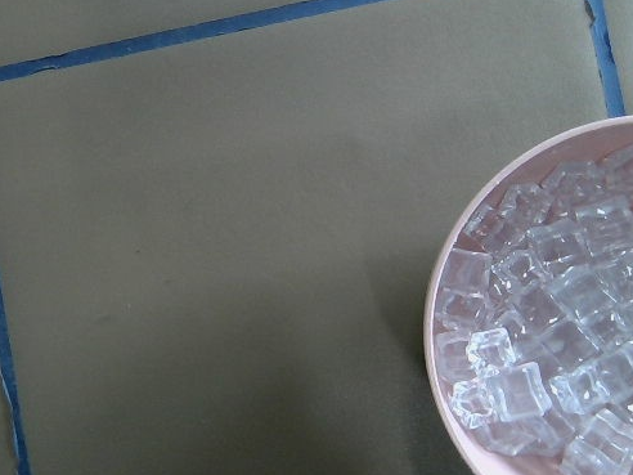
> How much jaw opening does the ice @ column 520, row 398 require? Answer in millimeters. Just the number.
27
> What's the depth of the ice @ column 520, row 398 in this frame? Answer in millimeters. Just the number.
305
